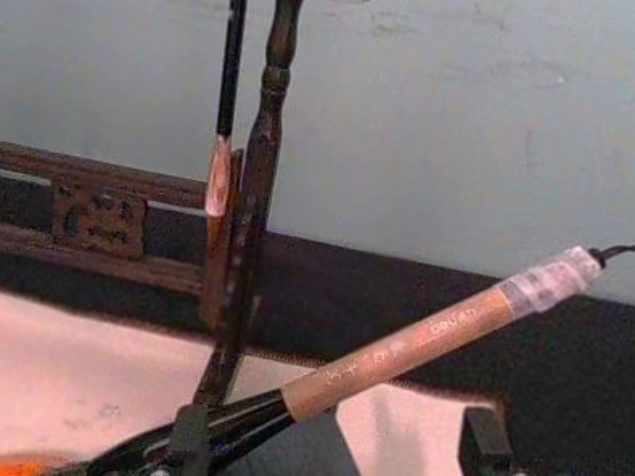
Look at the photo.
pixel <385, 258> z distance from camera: 48 cm
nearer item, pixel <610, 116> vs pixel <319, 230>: pixel <610, 116>
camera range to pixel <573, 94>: 43 cm
